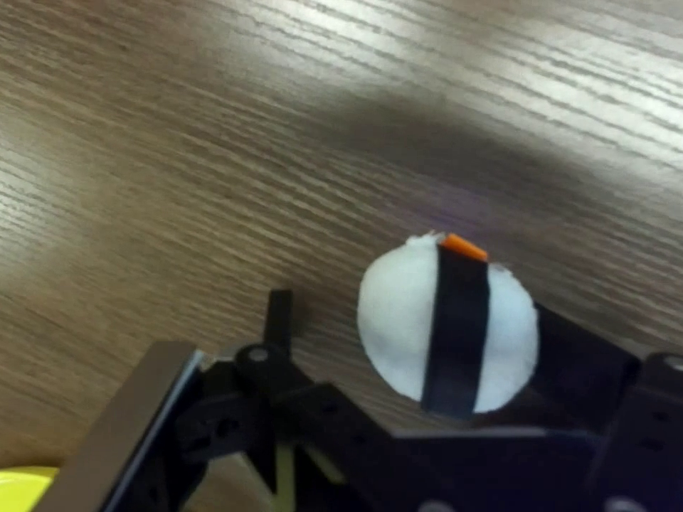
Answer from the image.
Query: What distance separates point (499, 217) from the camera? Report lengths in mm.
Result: 165 mm
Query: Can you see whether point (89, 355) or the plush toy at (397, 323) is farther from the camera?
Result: Point (89, 355)
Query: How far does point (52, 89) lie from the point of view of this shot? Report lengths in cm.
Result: 18.0 cm
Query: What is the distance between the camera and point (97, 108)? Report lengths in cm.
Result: 17.9 cm
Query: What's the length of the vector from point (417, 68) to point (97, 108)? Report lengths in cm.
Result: 11.0 cm
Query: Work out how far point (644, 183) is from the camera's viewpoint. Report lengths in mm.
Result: 158 mm
